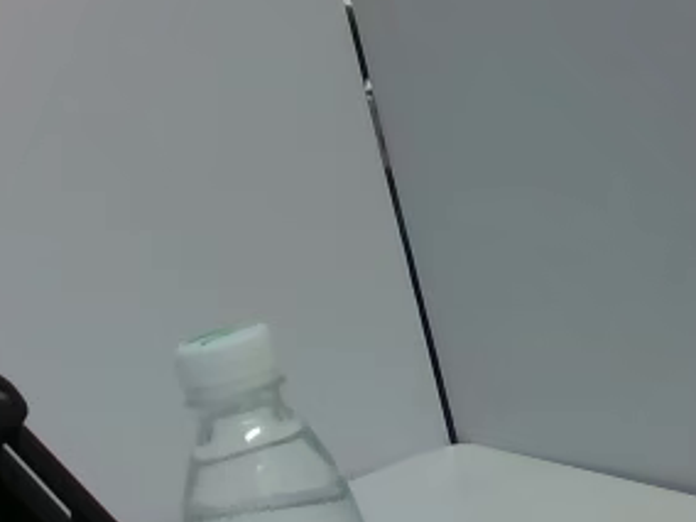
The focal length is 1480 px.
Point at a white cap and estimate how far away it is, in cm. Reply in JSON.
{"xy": [224, 363], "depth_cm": 46.6}
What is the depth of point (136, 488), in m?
0.882
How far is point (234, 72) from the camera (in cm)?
89.0
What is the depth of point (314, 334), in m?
0.924
